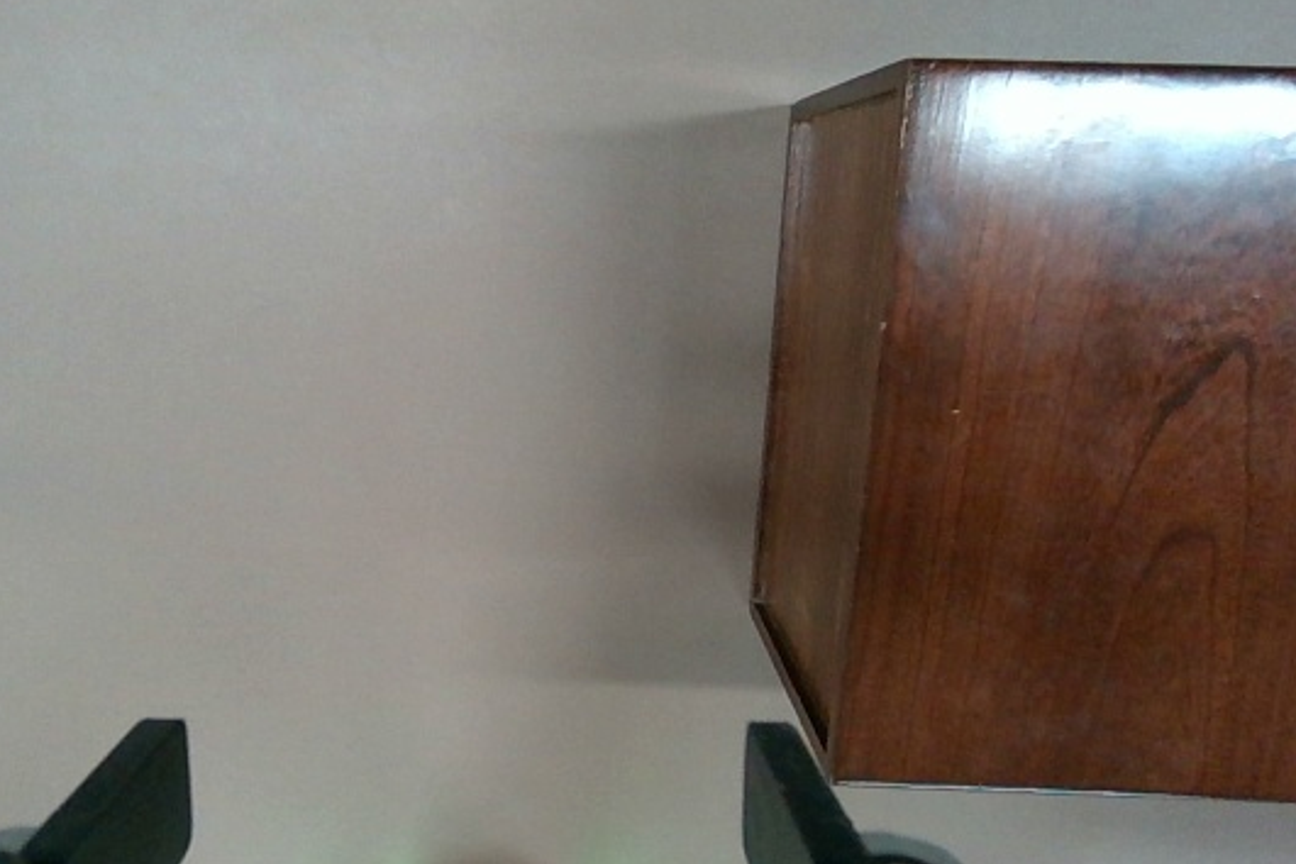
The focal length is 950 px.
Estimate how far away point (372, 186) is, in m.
0.625
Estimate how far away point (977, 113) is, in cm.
39.7
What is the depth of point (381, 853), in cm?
73.6
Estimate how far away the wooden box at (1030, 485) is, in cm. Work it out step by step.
Actual size: about 33.9 cm
Opposite edges: (1023, 785), (1041, 65)
Size in the image = sqrt((1041 - 1023)^2 + (785 - 65)^2) = 720 px
Depth = focal length * actual size / size in the image = 950 * 33.9 / 720 = 44.7 cm
